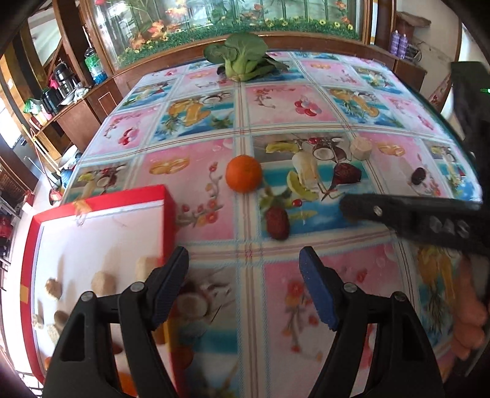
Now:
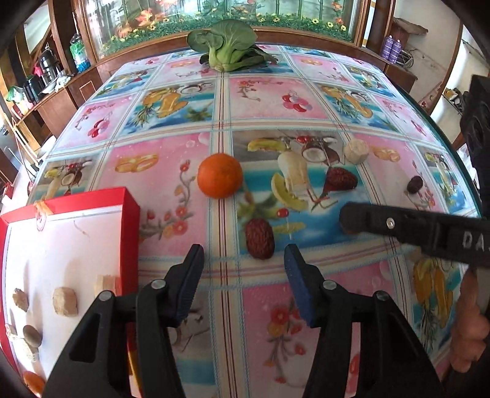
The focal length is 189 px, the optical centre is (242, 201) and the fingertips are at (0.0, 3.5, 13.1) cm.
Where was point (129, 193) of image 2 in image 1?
[167, 190]
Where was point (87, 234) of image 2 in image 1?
[127, 226]
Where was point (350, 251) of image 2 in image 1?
[356, 234]
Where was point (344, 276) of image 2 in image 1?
[350, 256]
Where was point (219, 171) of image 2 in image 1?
[243, 171]
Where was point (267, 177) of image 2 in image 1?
[284, 173]
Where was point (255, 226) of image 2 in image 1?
[273, 214]
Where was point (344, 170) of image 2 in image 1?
[350, 165]
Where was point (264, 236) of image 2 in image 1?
[281, 222]
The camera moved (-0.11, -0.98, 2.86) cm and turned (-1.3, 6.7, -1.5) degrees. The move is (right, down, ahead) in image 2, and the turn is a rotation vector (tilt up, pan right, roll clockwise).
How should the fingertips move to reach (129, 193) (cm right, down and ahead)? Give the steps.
In image 1: (167, 190)
Lens distortion: too large to triangulate
Depth: about 12.0 cm
Right of the camera: about -8.3 cm
Down from the camera: about -0.6 cm
From the fingertips = (right, down, depth) - fingertips = (-8.3, -0.6, 12.0) - (0.0, 3.5, 13.1) = (-8.3, -4.1, -1.1) cm
If I closed now, would that point be between the fingertips? no
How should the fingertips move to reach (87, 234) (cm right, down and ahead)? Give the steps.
In image 1: (127, 226)
Lens distortion: too large to triangulate
Depth: about 12.0 cm
Right of the camera: about -13.4 cm
Down from the camera: about 2.8 cm
From the fingertips = (right, down, depth) - fingertips = (-13.4, 2.8, 12.0) - (0.0, 3.5, 13.1) = (-13.4, -0.7, -1.1) cm
If I closed now, would that point be between the fingertips? no
